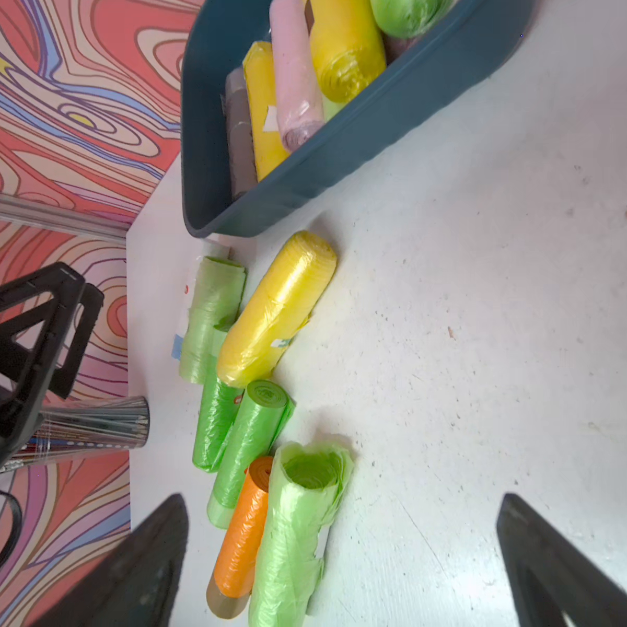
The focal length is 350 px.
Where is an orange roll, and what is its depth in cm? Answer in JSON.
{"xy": [228, 591], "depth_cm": 33.5}
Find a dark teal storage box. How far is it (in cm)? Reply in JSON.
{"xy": [465, 48], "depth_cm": 19.0}
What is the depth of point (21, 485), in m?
0.596
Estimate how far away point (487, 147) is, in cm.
22.8
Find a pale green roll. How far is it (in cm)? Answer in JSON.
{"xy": [221, 275], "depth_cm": 39.5}
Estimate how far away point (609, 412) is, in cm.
17.5
